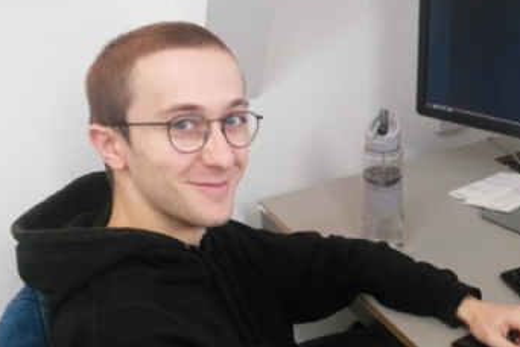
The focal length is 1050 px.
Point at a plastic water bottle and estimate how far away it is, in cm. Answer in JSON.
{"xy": [383, 181], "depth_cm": 157.4}
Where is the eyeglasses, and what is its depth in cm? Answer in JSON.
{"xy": [201, 130], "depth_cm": 127.4}
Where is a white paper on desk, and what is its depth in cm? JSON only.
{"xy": [497, 192], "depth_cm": 169.0}
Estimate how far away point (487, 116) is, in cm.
159.5
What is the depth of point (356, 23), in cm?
178.8
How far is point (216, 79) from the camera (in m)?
1.275
